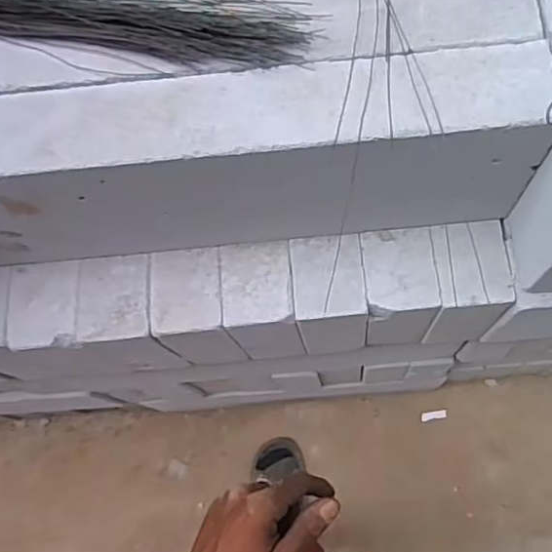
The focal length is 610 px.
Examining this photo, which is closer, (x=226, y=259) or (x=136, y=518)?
(x=226, y=259)

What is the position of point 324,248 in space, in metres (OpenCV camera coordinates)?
(0.052, -0.032, 0.636)

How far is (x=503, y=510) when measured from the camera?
4.179 ft

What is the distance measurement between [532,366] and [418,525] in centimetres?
41.8

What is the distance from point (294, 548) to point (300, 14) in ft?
1.322

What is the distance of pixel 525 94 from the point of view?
17.34 inches

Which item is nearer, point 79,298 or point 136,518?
point 79,298

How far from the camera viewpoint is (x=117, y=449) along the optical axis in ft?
4.659

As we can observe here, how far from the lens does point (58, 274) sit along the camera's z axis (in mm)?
663

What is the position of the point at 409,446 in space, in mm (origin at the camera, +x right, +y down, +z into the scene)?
(294, 364, 1333)

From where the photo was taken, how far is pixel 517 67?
0.448 metres

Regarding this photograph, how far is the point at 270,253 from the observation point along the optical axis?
0.640 m

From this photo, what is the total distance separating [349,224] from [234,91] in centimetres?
29.9

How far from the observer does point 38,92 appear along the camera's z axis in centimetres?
48.8

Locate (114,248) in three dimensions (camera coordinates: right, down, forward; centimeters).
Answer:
(-16.9, -3.3, 65.9)

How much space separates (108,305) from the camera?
651 mm

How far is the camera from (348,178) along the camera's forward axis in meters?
0.724

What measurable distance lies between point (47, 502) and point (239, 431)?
458 millimetres

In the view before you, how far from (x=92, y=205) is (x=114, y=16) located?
0.213m

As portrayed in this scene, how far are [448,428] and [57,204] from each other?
99.7cm
